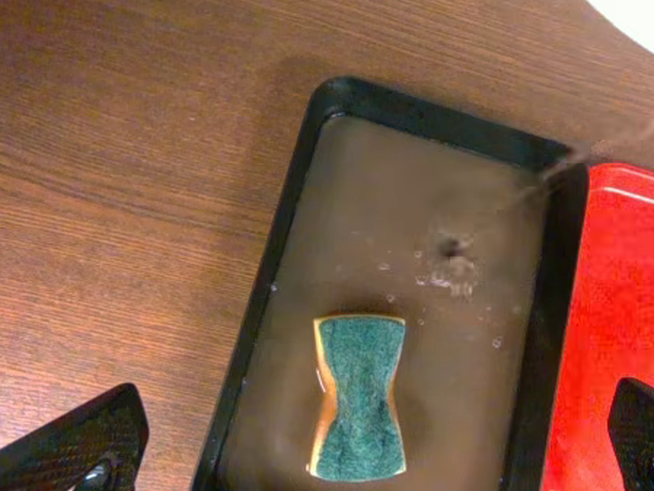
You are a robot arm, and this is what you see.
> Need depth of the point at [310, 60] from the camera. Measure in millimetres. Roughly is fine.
340
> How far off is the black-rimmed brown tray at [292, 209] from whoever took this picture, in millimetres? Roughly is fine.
315
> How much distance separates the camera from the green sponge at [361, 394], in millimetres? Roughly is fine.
271
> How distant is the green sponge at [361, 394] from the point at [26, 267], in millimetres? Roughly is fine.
214
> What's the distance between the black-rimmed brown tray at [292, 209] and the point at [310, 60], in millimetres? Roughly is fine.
112
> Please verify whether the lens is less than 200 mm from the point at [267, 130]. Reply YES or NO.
NO.
